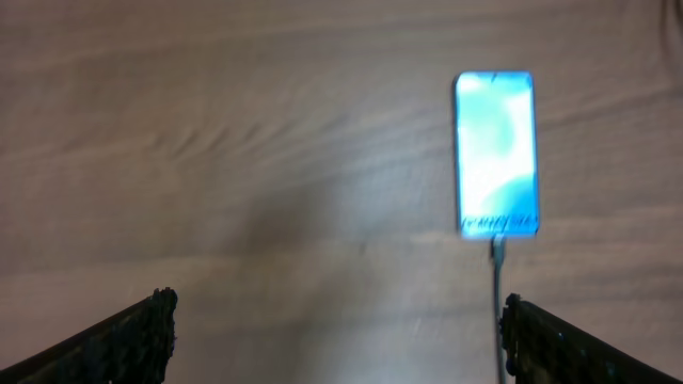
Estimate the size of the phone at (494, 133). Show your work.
Real size ≈ 15.7 cm
Edge pixels: (492, 71), (499, 235)
Apparent size = √((499 - 492)² + (235 - 71)²) = 164 px
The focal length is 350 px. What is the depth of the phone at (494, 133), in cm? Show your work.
Distance from the camera = focal length · real size / apparent size = 350 · 15.7 / 164 = 33.5 cm
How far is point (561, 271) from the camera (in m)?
0.332
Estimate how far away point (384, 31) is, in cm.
34.5
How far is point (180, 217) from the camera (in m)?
0.332
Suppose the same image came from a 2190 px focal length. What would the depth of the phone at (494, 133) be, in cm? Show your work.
Distance from the camera = focal length · real size / apparent size = 2190 · 15.7 / 164 = 209.7 cm
